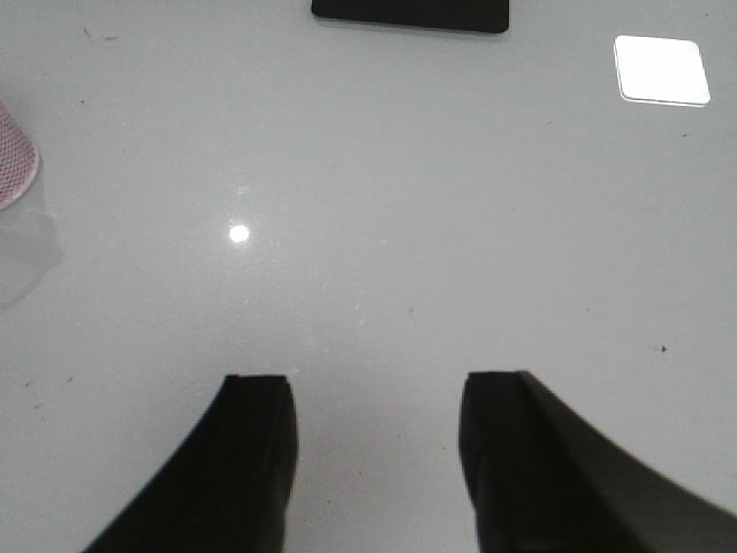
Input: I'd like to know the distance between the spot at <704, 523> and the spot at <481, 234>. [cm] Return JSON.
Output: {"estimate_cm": 31}
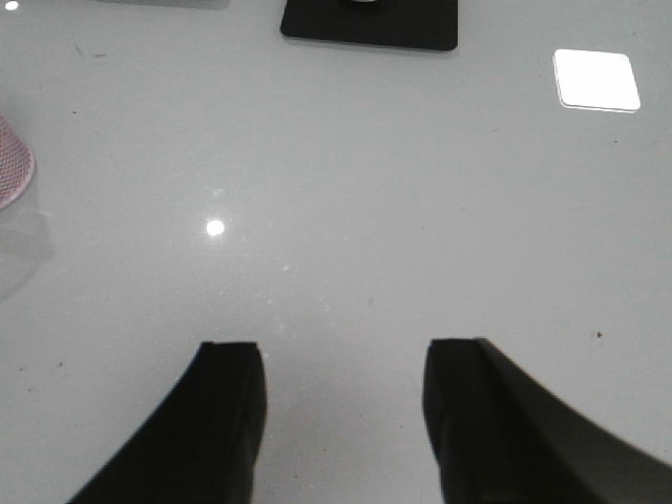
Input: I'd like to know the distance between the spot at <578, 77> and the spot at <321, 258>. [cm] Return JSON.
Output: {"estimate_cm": 29}
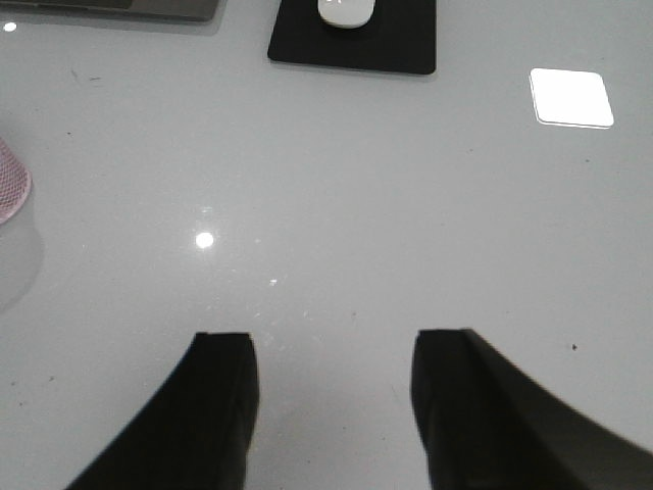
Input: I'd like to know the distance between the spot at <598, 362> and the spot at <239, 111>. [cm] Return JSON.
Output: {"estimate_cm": 34}
